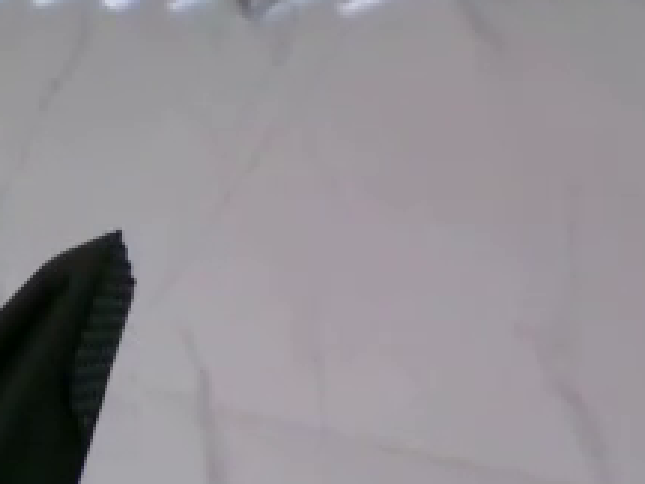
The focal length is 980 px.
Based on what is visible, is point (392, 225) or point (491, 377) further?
point (392, 225)

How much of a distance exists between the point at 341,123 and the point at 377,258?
10.64 inches

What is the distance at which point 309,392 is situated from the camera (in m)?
1.079

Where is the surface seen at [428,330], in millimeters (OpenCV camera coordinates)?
(122, 100, 1083)

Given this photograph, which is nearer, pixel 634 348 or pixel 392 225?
pixel 634 348

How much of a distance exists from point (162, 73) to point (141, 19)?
18.7cm

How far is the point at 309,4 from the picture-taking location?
1597 mm

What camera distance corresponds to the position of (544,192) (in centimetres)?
115.8

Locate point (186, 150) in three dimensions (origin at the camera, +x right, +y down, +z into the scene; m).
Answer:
(-0.192, -0.131, 1.451)

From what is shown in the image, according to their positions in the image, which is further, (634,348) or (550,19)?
(550,19)

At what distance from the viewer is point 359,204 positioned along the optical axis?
125.7 cm

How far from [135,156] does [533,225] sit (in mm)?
639

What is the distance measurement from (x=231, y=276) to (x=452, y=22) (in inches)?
20.53

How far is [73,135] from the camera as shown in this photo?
1582 mm

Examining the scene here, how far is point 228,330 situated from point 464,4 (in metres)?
0.631

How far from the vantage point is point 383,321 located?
111.3cm

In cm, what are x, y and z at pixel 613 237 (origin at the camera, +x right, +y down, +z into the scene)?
(33.1, -0.5, 107.5)

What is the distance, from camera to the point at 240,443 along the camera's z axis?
1066mm

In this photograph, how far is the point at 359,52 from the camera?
147.1cm

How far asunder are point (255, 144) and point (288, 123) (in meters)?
0.056

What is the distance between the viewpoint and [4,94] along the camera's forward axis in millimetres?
1739
